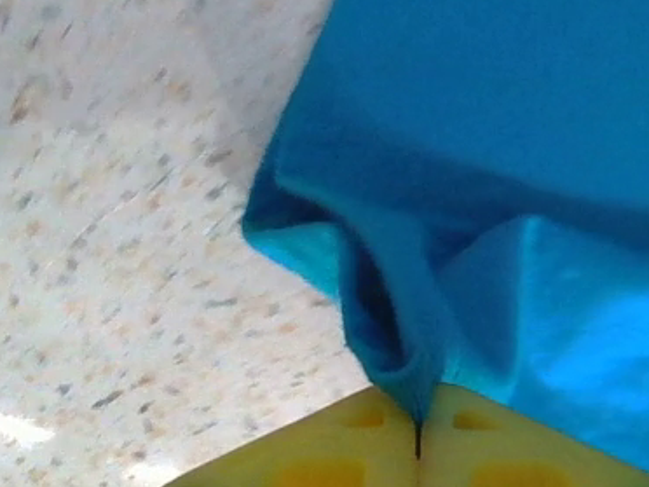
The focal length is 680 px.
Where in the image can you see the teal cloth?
[400,344]

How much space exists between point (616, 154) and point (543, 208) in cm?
2.6

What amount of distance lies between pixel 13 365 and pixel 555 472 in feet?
0.455

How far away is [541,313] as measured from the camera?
165 millimetres

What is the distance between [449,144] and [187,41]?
0.069 m

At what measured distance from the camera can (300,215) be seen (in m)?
0.168

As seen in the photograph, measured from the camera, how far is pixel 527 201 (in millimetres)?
170

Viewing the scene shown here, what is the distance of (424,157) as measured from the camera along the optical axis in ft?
0.552

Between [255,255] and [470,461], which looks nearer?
[470,461]

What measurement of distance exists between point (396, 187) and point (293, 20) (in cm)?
4.8

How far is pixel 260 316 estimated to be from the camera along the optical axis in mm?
173

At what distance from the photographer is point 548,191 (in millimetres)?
171

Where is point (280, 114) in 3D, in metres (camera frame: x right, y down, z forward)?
(-0.011, -0.032, 0.167)

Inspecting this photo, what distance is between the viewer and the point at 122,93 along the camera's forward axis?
164mm

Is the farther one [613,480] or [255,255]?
[255,255]

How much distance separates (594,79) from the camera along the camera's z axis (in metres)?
0.169

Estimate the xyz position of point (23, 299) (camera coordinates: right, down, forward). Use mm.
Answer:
(-69, 12, 168)
